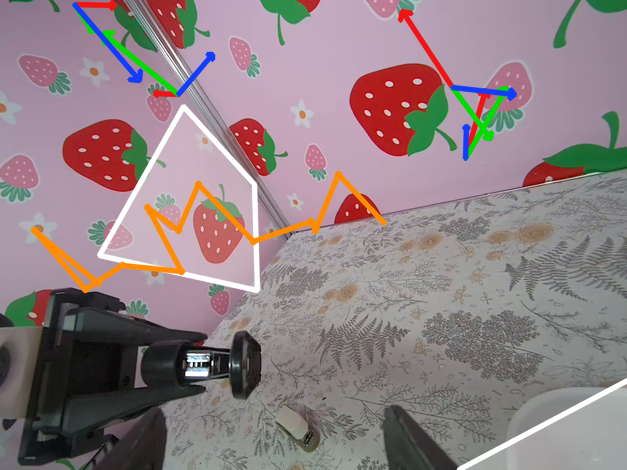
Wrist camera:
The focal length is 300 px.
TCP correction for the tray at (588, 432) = 232 mm right, 118 mm down
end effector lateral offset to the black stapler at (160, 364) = 66 mm left
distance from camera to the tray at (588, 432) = 216 mm
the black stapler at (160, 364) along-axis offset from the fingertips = 68 mm
